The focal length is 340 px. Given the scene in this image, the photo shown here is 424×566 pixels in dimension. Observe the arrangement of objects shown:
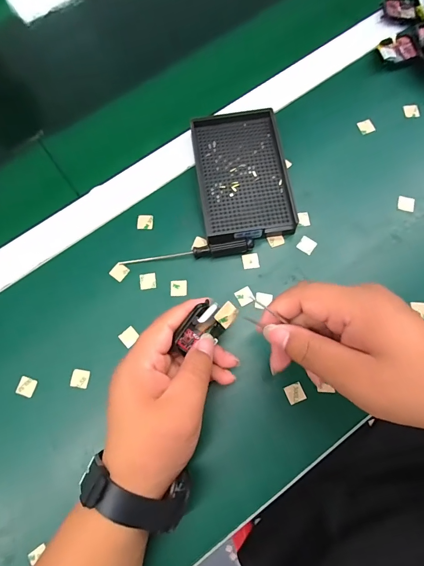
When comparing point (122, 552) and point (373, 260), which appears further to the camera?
point (373, 260)

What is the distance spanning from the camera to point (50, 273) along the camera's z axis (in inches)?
13.32

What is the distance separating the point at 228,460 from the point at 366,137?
364mm

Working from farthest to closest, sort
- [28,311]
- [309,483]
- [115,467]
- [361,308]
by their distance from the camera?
[309,483], [28,311], [115,467], [361,308]

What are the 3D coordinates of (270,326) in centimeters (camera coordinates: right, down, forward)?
(4.1, 3.0, 23.5)

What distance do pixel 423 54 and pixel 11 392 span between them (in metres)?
0.552

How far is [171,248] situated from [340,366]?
205mm

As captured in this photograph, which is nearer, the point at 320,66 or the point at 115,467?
the point at 115,467

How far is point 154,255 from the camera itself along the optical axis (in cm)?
34.5

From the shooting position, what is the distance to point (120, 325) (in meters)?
0.323

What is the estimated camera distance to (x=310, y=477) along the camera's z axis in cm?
36.9

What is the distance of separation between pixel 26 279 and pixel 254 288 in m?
0.228

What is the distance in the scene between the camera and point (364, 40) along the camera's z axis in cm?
40.2

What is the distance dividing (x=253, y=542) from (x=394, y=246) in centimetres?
41.3

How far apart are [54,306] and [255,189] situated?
23.1 cm

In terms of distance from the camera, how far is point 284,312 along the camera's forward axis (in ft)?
0.755

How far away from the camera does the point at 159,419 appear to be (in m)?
0.224

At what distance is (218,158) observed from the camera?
35.3cm

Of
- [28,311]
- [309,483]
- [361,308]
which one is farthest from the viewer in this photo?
[309,483]

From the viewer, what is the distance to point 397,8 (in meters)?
0.410

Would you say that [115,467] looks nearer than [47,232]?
Yes

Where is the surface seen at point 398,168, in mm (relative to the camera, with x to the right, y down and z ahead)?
(199, -122, 359)

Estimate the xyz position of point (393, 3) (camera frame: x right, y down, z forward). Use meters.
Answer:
(0.223, -0.342, 0.413)
